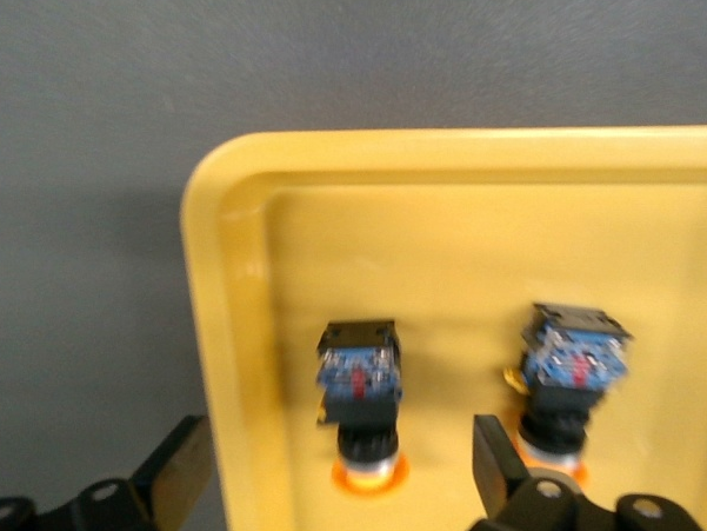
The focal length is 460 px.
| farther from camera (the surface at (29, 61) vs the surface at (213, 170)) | the surface at (29, 61) |
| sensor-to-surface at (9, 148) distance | 8.5 inches |
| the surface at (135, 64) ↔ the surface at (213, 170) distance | 2.7 inches |
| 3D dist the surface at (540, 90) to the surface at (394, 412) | 5.8 inches |
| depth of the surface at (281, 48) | 7.4 inches |
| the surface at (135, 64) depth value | 7.8 inches |
